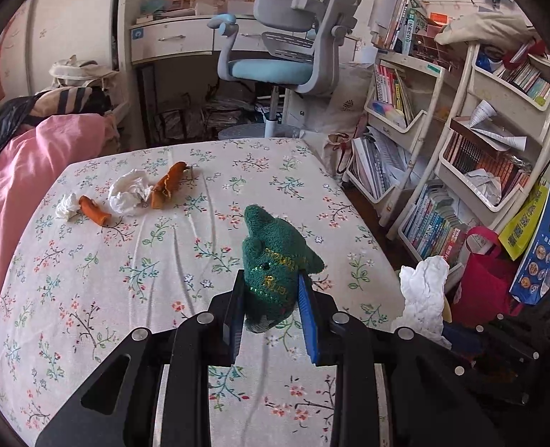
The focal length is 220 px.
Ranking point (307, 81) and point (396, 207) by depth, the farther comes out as point (396, 207).
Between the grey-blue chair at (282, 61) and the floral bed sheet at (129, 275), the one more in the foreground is the floral bed sheet.
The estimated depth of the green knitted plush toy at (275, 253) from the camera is 11 cm.
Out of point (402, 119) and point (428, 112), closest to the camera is point (428, 112).
